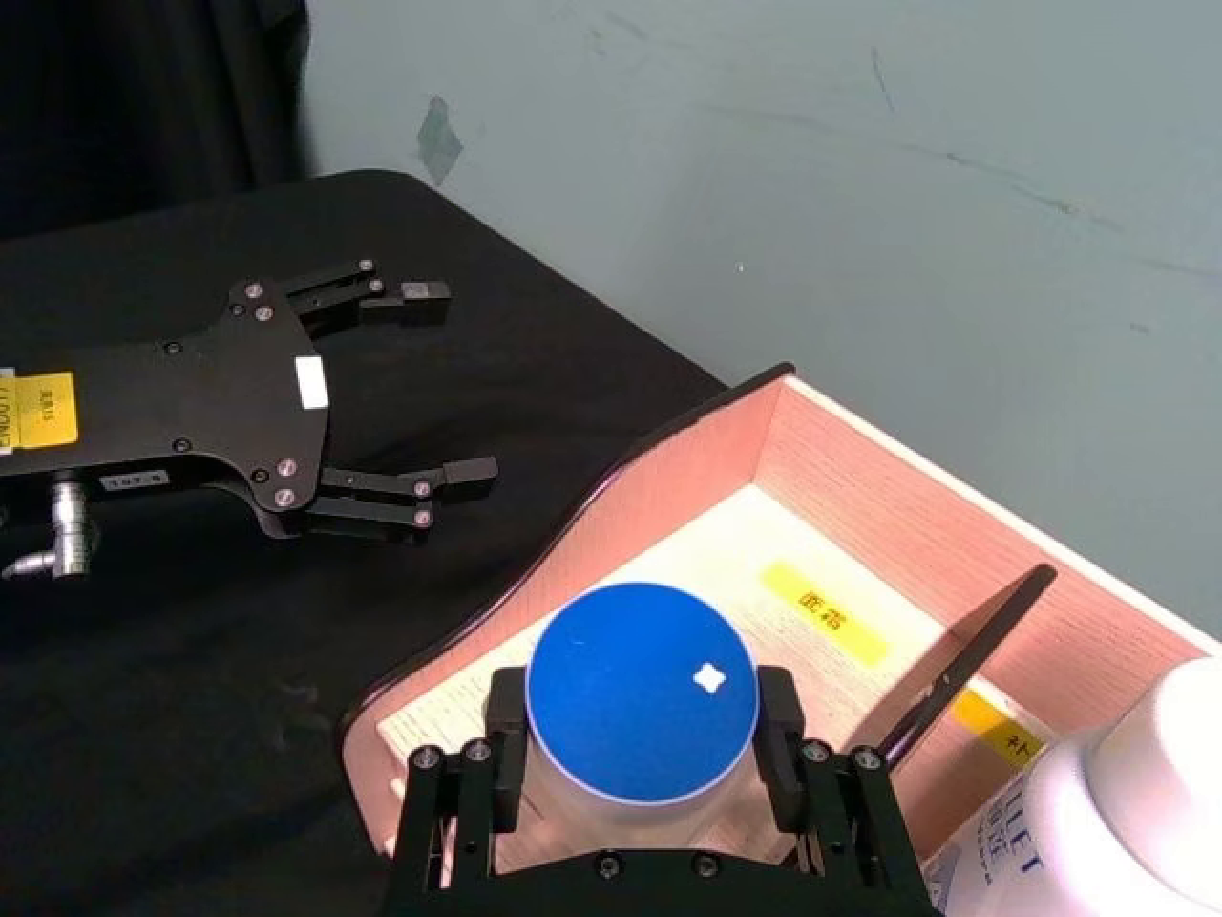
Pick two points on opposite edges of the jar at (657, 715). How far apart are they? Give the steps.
Real size ≈ 4.7 cm
Edge pixels: (527, 713), (756, 717)
Apparent size = √((756 - 527)² + (717 - 713)²) = 229 px
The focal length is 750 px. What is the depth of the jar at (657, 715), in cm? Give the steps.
Depth = focal length · real size / apparent size = 750 · 4.7 / 229 = 15.4 cm
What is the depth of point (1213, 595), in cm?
33.8
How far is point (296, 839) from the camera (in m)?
0.269
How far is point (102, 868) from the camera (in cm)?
25.8
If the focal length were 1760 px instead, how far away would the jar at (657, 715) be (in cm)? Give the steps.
Depth = focal length · real size / apparent size = 1760 · 4.7 / 229 = 36.1 cm
